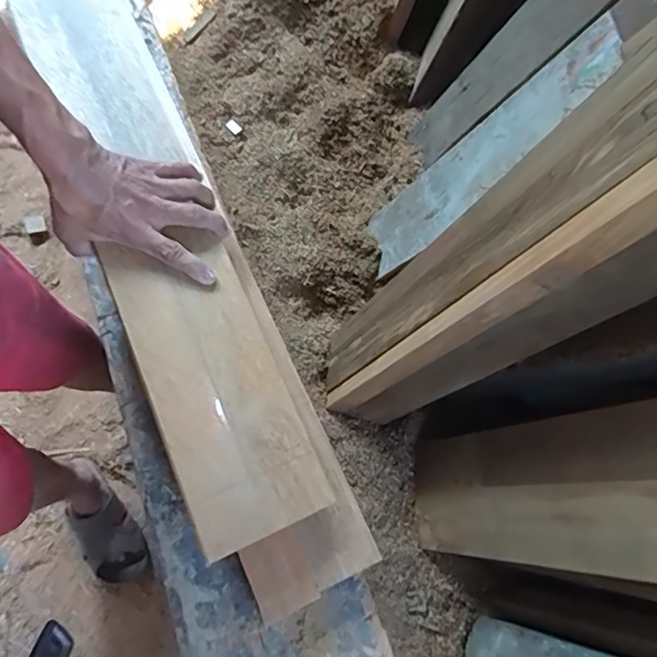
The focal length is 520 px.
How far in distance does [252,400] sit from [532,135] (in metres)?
0.519

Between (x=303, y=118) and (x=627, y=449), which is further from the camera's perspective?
(x=303, y=118)

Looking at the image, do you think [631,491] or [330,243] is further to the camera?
[330,243]

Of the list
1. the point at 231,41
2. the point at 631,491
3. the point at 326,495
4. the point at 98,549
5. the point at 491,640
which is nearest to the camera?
the point at 326,495

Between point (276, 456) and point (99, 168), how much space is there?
12.18 inches

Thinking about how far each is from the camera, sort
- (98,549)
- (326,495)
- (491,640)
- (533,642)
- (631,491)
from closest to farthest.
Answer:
(326,495) < (631,491) < (533,642) < (491,640) < (98,549)

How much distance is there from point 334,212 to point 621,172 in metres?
0.706

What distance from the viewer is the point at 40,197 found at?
4.462 ft

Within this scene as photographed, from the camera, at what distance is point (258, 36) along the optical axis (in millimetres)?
1139

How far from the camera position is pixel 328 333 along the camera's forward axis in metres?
1.063

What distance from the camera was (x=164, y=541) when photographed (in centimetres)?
50.3

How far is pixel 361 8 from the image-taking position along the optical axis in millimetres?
1092

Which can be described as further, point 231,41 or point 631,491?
point 231,41

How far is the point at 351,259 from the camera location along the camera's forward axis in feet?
3.537

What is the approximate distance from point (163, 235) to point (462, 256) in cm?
37.5

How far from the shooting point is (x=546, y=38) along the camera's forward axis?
2.283 feet

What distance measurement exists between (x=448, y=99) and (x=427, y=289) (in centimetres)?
42.7

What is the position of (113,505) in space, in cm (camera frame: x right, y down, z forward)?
(-43.7, 35.9, 105.0)

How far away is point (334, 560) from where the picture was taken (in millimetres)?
476

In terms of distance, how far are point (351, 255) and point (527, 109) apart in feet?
1.527

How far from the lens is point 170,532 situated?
1.665 feet

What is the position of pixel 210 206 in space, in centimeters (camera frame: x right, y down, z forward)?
(-12.6, -12.9, 55.0)

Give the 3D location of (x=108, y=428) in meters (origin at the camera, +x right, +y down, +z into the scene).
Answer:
(-0.485, 0.222, 1.141)
